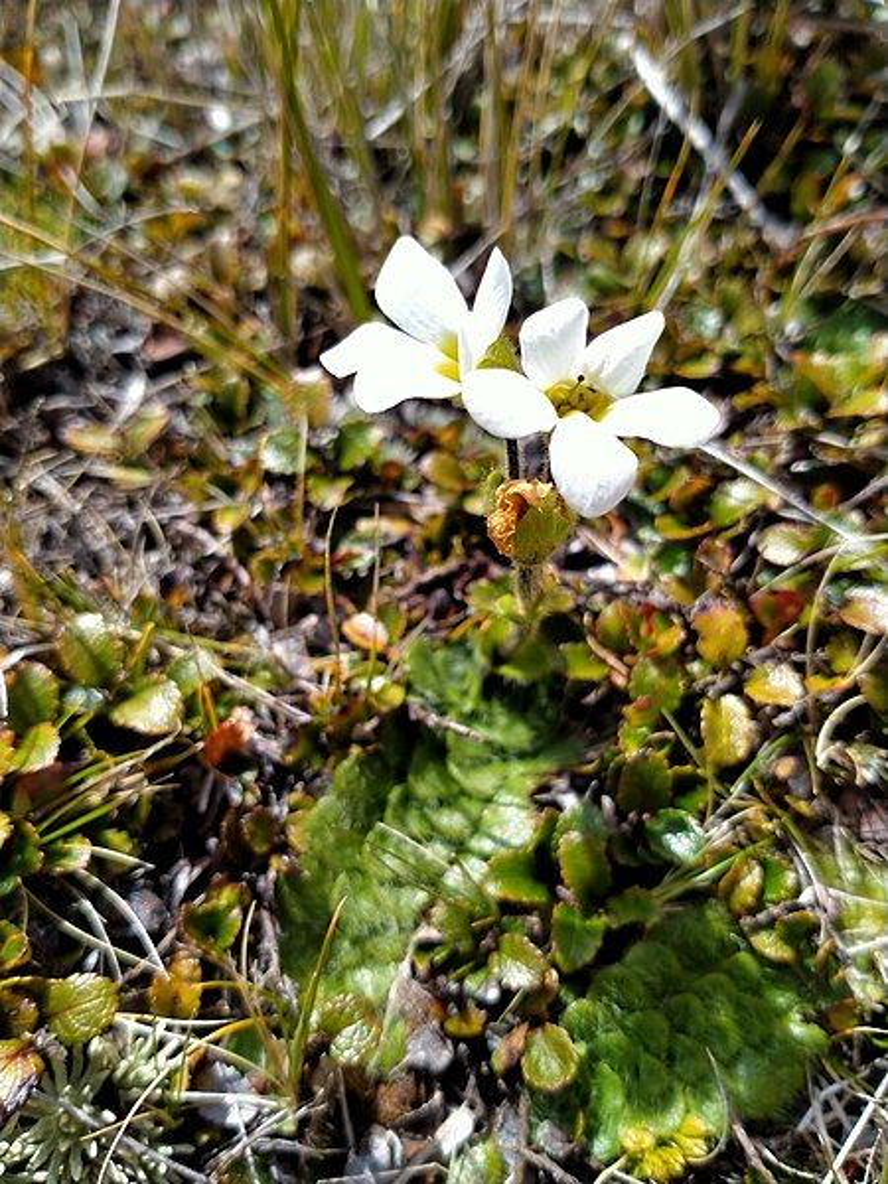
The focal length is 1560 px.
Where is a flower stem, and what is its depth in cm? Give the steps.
Position in the image: (521, 569)
Endpoints: (514, 441), (529, 614)
Span in the image = √((529 − 514)² + (614 − 441)²) = 174 px
True span ≈ 1.6 cm
Distance = focal length × true span ÷ span in the image = 1560 × 1.6 ÷ 174 = 14.3 cm
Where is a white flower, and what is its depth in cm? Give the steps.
Position in the image: (587, 401)
Endpoints: (478, 370), (703, 443)
Span in the image = √((703 − 478)² + (443 − 370)²) = 237 px
True span ≈ 1.9 cm
Distance = focal length × true span ÷ span in the image = 1560 × 1.9 ÷ 237 = 12.5 cm
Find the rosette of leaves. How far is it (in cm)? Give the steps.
Position in the image: (415, 837)
Endpoints: (320, 1019), (502, 687)
Span in the image = √((502 − 320)² + (1019 − 687)²) = 379 px
True span ≈ 3.6 cm
Distance = focal length × true span ÷ span in the image = 1560 × 3.6 ÷ 379 = 14.8 cm
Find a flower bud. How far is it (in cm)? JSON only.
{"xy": [527, 521], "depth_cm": 12.7}
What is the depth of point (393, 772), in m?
0.153
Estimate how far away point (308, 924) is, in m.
0.143
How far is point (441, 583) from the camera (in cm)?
16.6
